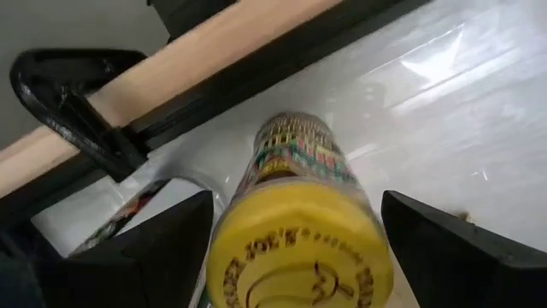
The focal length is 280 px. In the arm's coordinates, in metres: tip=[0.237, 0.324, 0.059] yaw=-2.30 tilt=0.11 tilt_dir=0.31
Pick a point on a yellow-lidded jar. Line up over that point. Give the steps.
Yellow-lidded jar: at (294, 213)
Where the gripper would land: (301, 204)
Gap right in the picture ≈ -0.001 m
Gap up in the picture ≈ 0.019 m, after correcting for the viewing angle (in raw pixels, the point is below the landing spot)
Picture right, in the arm's axes = (cos(yaw), sin(yaw)) = (cos(-2.30), sin(-2.30)) = (-0.666, -0.746)
Picture up, in the arm's axes = (-sin(yaw), cos(yaw)) = (0.746, -0.666)
Move = gap right · picture right + gap up · picture up = -0.001 · (-0.666, -0.746) + 0.019 · (0.746, -0.666) = (0.015, -0.012) m
Goal = tip + move = (0.237, 0.324) + (0.015, -0.012) = (0.252, 0.312) m
Distance to move = √(0.015² + (-0.012)²) = 0.019 m
Lined up to begin with (within 0.02 m)? 0.019 < 0.02, so yes
